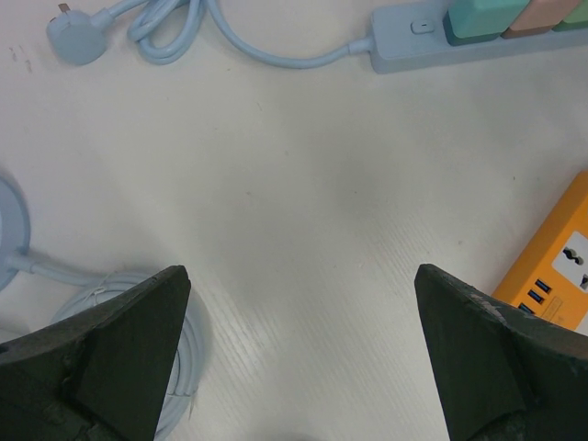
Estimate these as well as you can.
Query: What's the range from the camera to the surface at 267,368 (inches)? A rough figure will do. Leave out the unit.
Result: 12
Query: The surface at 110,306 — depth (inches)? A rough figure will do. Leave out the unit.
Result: 4
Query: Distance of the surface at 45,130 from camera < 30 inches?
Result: Yes
